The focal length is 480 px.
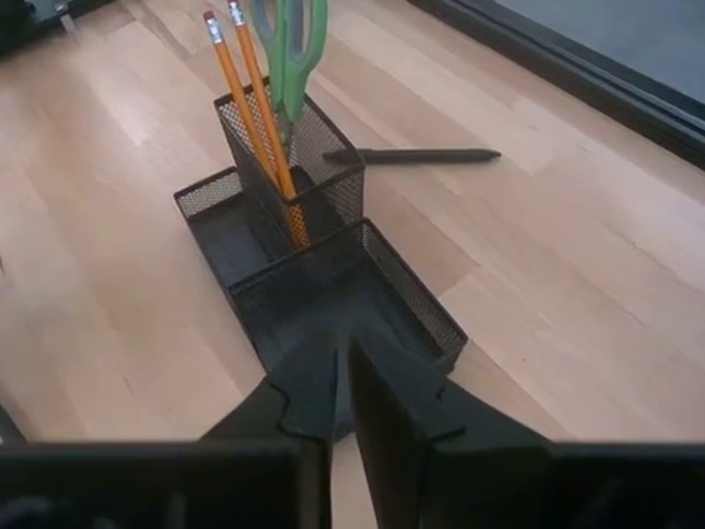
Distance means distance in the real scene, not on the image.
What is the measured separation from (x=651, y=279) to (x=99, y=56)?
58.0 cm

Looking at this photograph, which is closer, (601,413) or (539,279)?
(601,413)

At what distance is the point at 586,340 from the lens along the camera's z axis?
329 millimetres

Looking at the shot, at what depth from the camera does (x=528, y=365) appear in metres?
0.320

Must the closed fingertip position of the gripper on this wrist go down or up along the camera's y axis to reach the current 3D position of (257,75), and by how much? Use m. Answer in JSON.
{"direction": "up", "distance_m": 0.140}

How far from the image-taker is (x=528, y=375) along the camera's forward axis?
1.037 ft

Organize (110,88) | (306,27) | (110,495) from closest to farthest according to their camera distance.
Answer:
(110,495) → (306,27) → (110,88)

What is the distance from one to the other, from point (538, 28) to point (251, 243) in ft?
1.196

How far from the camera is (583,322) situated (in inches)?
13.19

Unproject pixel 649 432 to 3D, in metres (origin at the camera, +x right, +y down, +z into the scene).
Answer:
(0.175, 0.100, 0.298)

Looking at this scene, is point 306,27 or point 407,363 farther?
point 306,27

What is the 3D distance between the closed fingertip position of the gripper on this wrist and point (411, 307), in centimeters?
22.6

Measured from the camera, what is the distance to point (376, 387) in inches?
3.02

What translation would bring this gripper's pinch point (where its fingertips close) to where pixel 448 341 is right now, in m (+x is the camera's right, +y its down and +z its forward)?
(0.060, 0.030, 0.194)

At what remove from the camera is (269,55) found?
313 millimetres

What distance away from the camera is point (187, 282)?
0.353m

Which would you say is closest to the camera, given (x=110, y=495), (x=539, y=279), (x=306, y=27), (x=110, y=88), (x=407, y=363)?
(x=110, y=495)

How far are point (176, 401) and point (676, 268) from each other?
360 mm

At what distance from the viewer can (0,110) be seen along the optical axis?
46.5cm

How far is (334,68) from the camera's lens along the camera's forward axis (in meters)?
0.485

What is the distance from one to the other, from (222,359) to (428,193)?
0.690 feet

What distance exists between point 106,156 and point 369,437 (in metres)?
0.438

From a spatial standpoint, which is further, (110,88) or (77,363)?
(110,88)

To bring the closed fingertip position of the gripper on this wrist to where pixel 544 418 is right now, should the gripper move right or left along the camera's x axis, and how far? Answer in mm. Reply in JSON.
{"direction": "right", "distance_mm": 117}

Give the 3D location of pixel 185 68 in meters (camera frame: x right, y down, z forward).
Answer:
(-0.181, -0.212, 0.492)

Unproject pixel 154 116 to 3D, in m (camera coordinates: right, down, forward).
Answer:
(-0.198, -0.148, 0.453)

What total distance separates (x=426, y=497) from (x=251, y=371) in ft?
0.900
